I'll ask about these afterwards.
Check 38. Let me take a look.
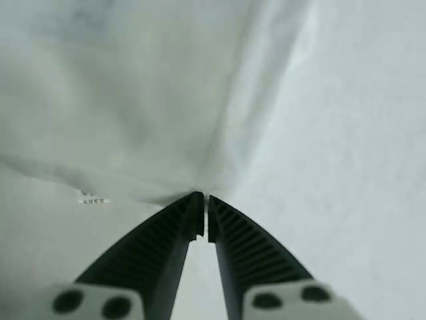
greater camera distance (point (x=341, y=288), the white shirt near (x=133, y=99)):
point (x=341, y=288)
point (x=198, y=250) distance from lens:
15.4 centimetres
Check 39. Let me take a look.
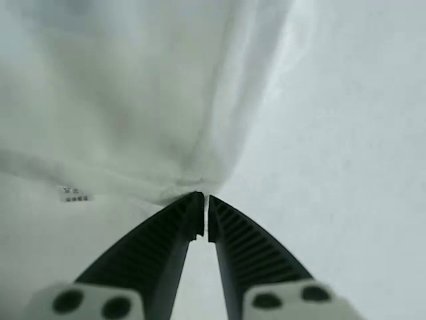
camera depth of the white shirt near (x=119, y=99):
12.6 centimetres
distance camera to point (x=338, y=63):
12.9 centimetres
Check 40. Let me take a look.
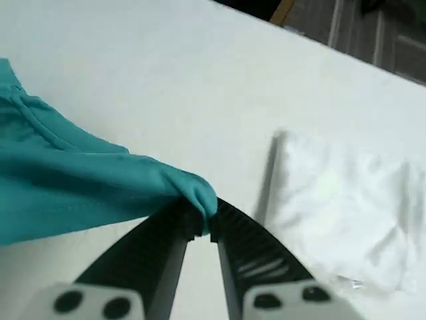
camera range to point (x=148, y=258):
9.4 centimetres
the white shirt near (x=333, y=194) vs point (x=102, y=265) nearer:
point (x=102, y=265)
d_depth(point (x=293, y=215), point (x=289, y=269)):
18.9 centimetres
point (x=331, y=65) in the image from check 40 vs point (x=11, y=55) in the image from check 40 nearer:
point (x=11, y=55) in the image from check 40
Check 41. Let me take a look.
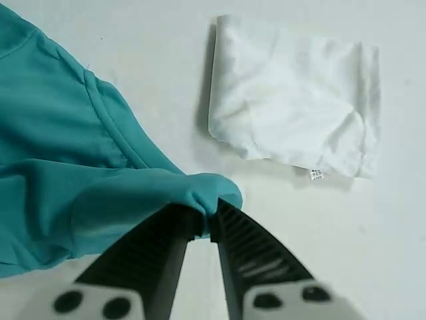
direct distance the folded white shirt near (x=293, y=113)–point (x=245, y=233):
16.6 centimetres
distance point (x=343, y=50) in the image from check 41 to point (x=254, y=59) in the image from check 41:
9.6 centimetres
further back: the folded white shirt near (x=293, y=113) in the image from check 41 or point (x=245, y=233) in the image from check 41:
the folded white shirt near (x=293, y=113) in the image from check 41
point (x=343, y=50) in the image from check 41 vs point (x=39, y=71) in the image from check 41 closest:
point (x=39, y=71) in the image from check 41
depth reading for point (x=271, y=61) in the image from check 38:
13.1 centimetres
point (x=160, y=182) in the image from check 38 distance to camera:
14.3 centimetres
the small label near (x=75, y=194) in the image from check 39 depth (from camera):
13.5 centimetres
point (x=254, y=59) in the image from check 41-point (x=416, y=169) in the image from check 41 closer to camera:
point (x=254, y=59) in the image from check 41
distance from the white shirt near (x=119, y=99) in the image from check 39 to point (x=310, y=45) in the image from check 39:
8.4 centimetres
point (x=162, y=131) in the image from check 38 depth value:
13.7 centimetres
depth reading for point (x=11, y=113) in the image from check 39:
12.4 centimetres
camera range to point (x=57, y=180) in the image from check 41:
18.5 centimetres
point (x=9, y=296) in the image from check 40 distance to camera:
24.0 centimetres
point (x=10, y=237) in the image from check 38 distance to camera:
14.7 centimetres
